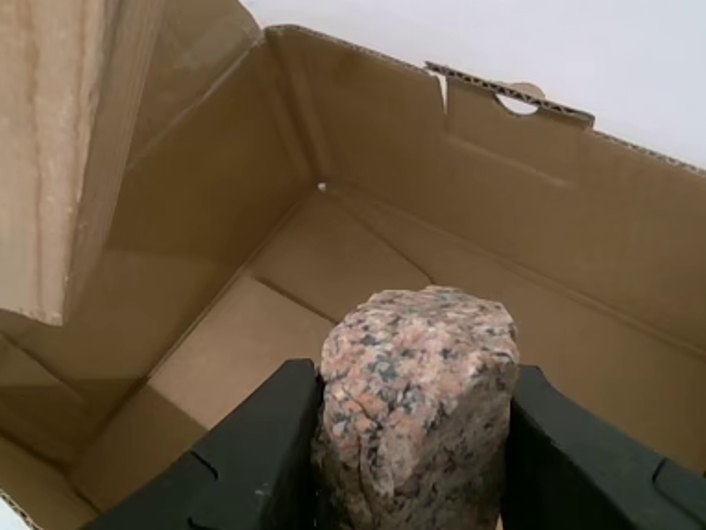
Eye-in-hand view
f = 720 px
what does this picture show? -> a pinkish speckled rock is held between two dark gripper fingers over an open, empty-looking cardboard box.
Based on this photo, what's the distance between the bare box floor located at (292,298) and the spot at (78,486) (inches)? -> 5.0 inches
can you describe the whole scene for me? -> the camera looks down into an open brown cardboard box on a white surface, with its bare floor and folded flaps showing. a rough pink, grey and black speckled rock sits between two black gripper fingers at the bottom of the view. a pale piece that looks like wood pokes in at the upper left.
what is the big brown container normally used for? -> storing or shipping things
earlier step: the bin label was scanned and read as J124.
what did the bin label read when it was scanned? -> J124
